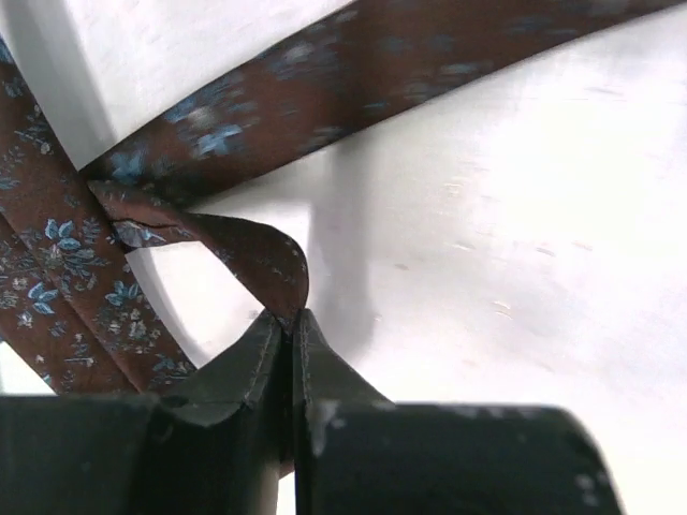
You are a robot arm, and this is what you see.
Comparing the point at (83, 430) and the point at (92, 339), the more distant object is the point at (92, 339).
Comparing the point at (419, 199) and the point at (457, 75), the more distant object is the point at (419, 199).
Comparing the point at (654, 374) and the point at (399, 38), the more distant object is the point at (654, 374).
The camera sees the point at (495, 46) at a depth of 5.1 inches.
